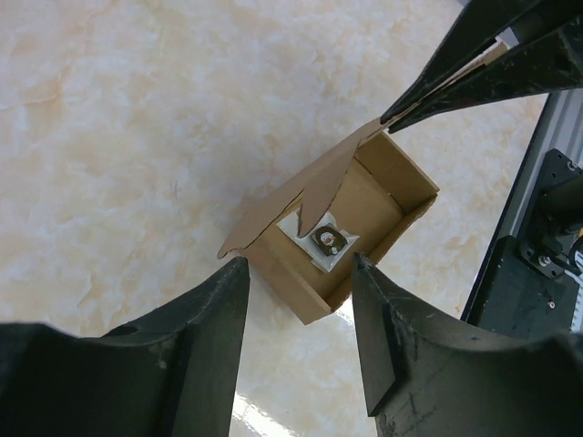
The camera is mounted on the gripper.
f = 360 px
On which side of the small plastic packet do the gripper's jaws appear in the photo, left or right?

left

What camera-frame translation would place the small plastic packet seen at x=326, y=243 exactly where the box seen at x=375, y=191 is (left/right, up/down, forward/back)? Use cm. Count right and up and forward as positive.

5.9, 5.4, 5.1

